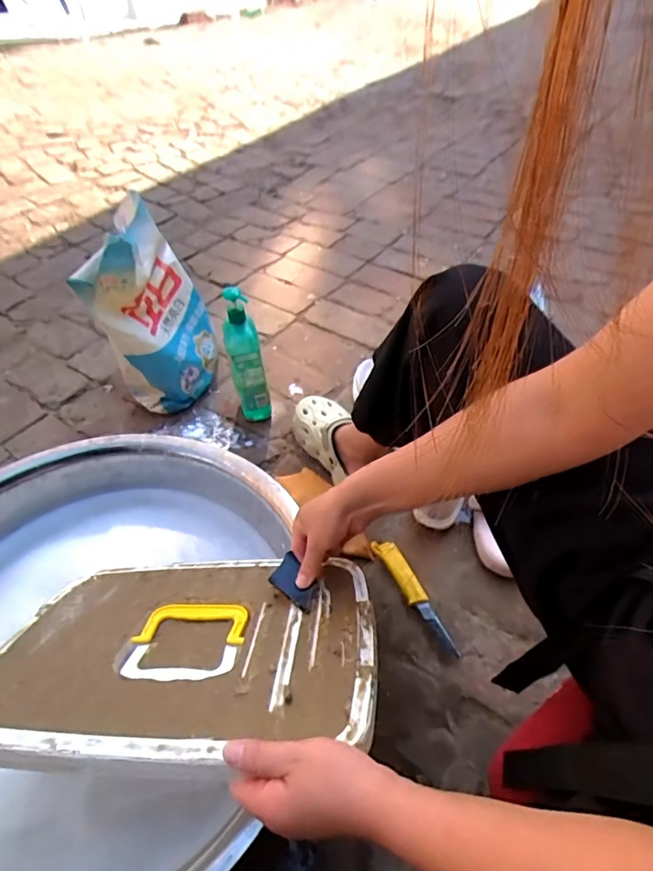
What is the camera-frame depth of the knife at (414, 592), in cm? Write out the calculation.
Edges: (378, 542), (459, 656)
Physical size across the view ≈ 22.0 cm
Apparent size = √((459 − 378)² + (656 − 542)²) = 140 px
Focal length ≈ 470 px
Distance = focal length × physical size ÷ apparent size = 470 × 22.0 ÷ 140 = 73.9 cm
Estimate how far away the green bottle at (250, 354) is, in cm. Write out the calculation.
Edges: (228, 286), (261, 422)
Physical size across the view ≈ 27.4 cm
Apparent size = √((261 − 228)² + (422 − 286)²) = 140 px
Distance = focal length × physical size ÷ apparent size = 470 × 27.4 ÷ 140 = 92.0 cm
